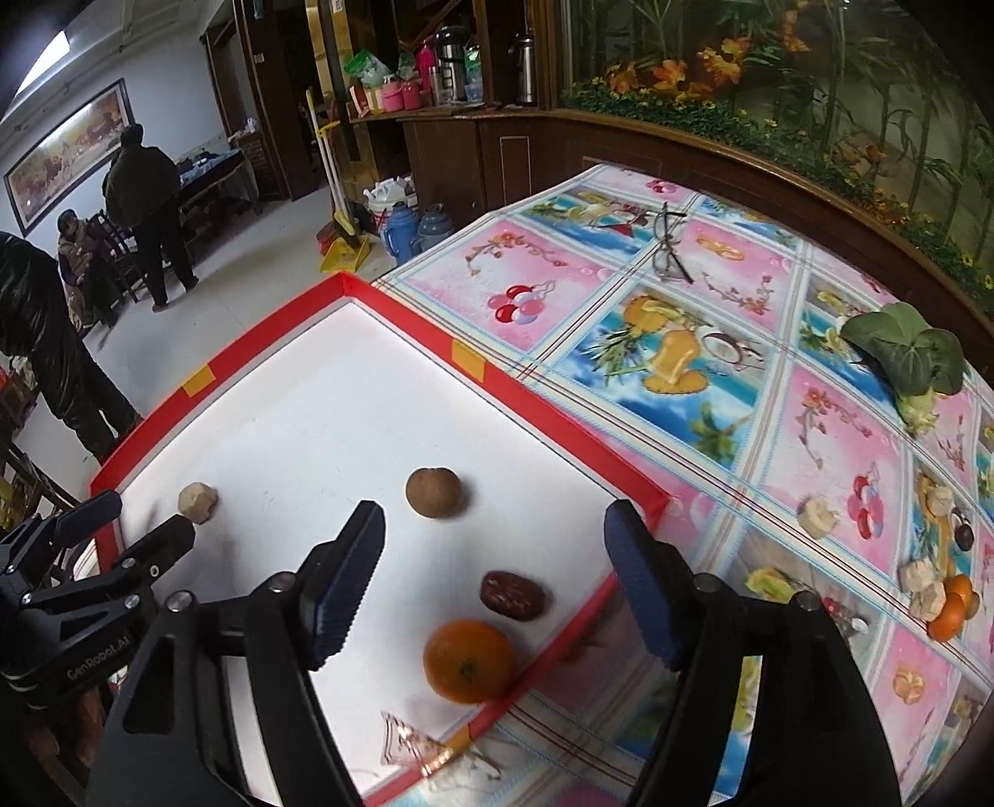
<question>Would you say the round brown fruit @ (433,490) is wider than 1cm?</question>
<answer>yep</answer>
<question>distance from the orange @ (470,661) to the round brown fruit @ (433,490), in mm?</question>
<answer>Around 71mm, point to point.</answer>
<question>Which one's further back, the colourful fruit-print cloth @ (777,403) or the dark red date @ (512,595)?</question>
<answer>The farther one is the colourful fruit-print cloth.</answer>
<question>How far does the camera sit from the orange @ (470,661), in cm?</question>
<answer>About 10.7cm from the camera.</answer>
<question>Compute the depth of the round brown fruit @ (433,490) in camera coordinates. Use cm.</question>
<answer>That's 15.5cm.</answer>
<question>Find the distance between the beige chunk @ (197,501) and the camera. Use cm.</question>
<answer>Roughly 15.5cm.</answer>
